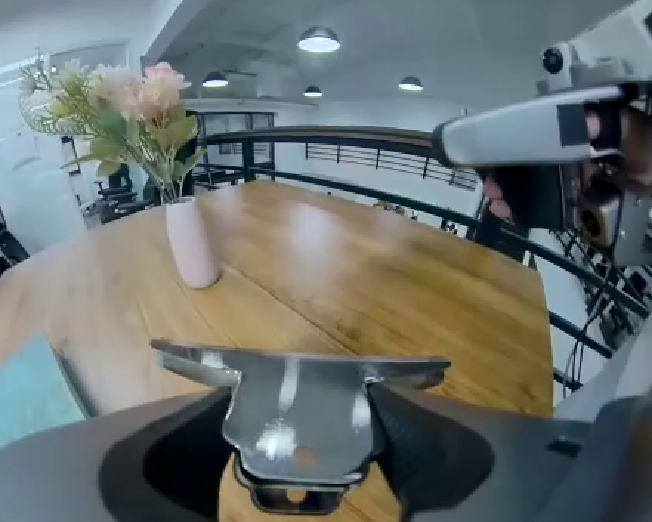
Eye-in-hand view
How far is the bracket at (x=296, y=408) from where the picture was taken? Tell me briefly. Roughly 7.5 centimetres from the viewpoint.
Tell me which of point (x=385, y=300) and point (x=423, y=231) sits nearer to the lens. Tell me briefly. Looks like point (x=385, y=300).
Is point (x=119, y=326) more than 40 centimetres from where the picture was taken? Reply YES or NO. NO.
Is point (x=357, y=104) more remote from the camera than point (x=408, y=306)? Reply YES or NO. YES.
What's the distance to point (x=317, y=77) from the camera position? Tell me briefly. 441.2 centimetres from the camera.
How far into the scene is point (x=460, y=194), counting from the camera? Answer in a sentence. It's about 418.5 centimetres away.
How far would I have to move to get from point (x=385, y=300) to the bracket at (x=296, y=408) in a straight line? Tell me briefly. Looks like 24.7 centimetres.
